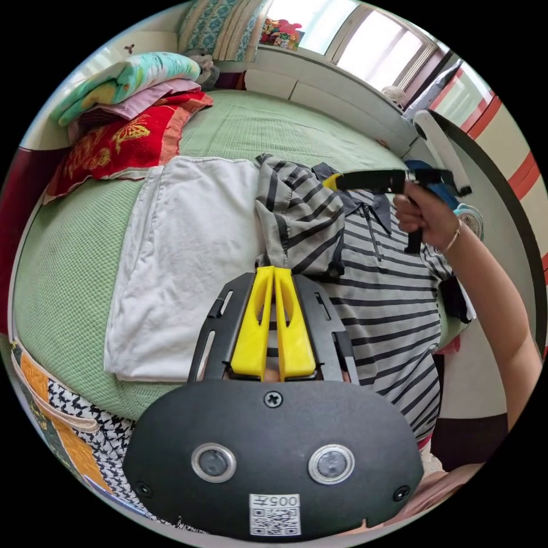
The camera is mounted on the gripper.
the point at (193,149) depth value	29.6 centimeters
nearer item, the point at (149,255) vs the point at (361,287)	the point at (149,255)
estimated depth of the point at (357,335)	24.1 centimeters
camera range to the point at (158,240)	19.1 centimeters
